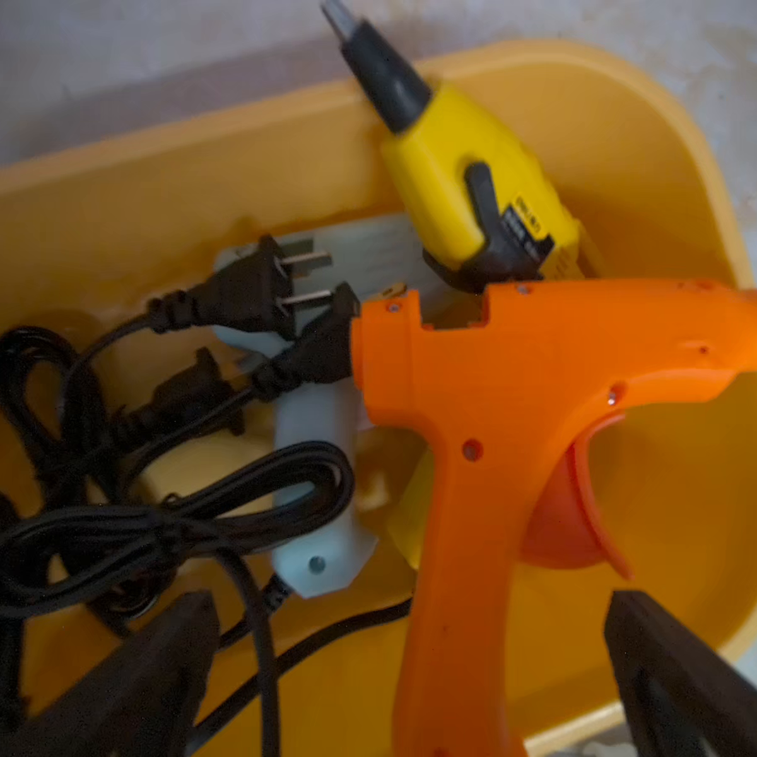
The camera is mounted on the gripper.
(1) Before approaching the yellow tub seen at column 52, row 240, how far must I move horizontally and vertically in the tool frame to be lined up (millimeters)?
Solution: Left by 98 millimeters, then up by 66 millimeters.
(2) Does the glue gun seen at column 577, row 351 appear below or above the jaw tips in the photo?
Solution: Above.
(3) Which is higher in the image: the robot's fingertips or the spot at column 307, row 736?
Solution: The robot's fingertips.
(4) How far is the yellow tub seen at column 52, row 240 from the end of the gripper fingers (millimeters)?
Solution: 132 millimeters.
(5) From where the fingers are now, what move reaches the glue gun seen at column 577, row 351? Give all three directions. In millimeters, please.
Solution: Right by 38 millimeters, then up by 49 millimeters, then forward by 25 millimeters.
